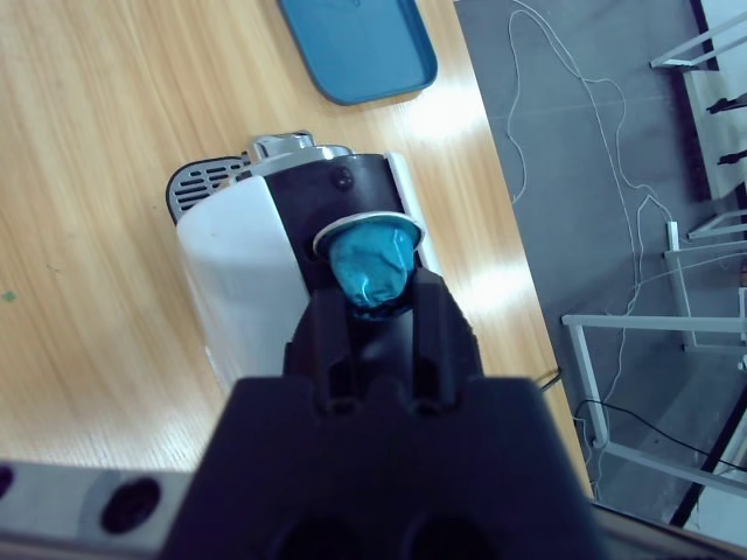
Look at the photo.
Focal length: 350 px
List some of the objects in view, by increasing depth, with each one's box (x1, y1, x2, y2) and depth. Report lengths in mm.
white black coffee machine: [167, 132, 440, 388]; 112 mm
blue plastic tray: [279, 0, 438, 105]; 374 mm
white metal frame: [561, 222, 747, 498]; 1815 mm
white metal frame: [650, 12, 747, 69]; 2322 mm
white metal frame: [687, 209, 747, 240]; 2582 mm

